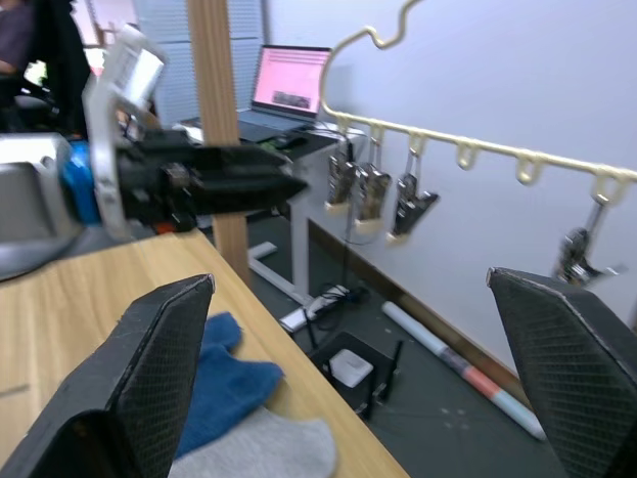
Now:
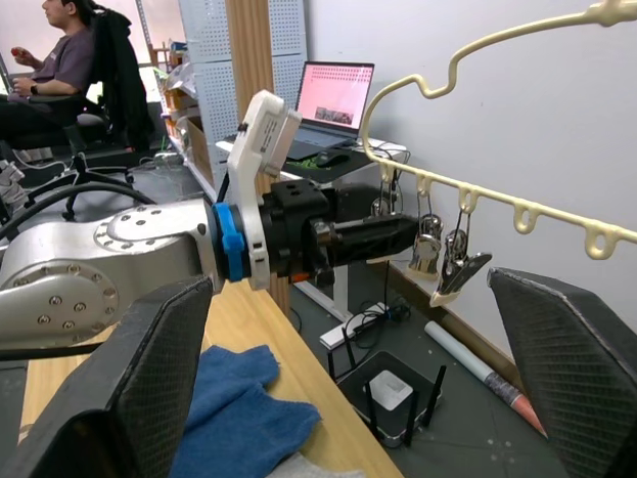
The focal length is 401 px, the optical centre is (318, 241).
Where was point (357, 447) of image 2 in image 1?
[319, 400]
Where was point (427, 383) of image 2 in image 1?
[386, 359]
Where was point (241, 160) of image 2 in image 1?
moved
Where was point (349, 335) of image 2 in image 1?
[310, 317]
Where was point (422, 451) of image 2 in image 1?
[382, 424]
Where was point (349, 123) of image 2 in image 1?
[307, 107]
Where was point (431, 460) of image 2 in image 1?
[391, 430]
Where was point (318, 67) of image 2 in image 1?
[275, 50]
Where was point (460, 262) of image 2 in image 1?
[411, 204]
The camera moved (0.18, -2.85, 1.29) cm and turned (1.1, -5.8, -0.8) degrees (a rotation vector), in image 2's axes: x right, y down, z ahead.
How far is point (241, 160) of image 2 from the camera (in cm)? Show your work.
In image 1: it moved, so can't triangulate
Estimated depth ≈ 22.6 cm
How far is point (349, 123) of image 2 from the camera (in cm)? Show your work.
In image 1: (307, 107)
Lens distortion: small
With the camera's turn undone = (307, 107) rotated by (-1.1, 5.8, 0.8) degrees = (349, 115)
Disparity in y = 115 - 123 = -8 px, too small to triangulate
Estimated depth ≈ 132.3 cm
